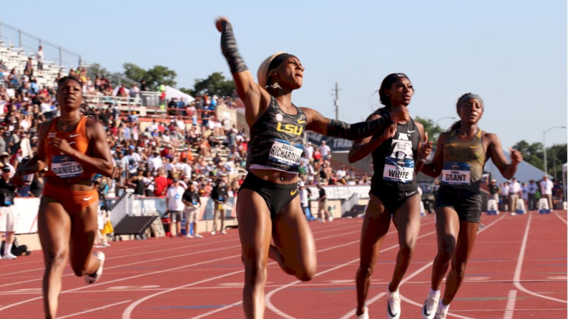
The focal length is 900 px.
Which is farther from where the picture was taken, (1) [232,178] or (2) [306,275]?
(1) [232,178]

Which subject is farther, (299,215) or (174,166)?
(174,166)

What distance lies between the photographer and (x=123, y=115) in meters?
41.0

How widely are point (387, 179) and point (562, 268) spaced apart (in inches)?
260

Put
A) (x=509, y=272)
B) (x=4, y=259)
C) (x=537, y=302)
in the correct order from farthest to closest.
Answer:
1. (x=4, y=259)
2. (x=509, y=272)
3. (x=537, y=302)

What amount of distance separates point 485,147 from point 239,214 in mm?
3177

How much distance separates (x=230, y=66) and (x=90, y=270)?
286 cm

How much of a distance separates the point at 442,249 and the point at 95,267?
3156mm

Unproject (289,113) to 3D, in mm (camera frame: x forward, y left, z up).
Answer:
(6516, -43, 334)

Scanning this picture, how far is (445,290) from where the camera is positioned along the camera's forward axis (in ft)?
26.5

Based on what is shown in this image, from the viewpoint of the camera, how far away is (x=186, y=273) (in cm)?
1463

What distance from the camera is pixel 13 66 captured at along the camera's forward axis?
129 ft

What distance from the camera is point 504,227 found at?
29109 mm

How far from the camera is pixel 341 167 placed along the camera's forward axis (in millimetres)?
58094

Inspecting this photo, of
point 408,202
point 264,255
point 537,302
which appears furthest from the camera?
point 537,302

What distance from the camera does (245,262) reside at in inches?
239

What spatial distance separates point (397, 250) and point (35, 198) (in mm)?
8720

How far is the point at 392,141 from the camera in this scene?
797 cm

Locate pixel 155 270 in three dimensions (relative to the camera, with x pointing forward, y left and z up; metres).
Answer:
(15.39, 2.22, -1.91)

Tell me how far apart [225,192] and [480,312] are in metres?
21.4

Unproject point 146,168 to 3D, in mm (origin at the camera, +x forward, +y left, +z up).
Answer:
(30547, 4673, -291)

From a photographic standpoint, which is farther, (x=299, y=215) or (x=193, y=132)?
(x=193, y=132)

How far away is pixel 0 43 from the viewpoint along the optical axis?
131 feet
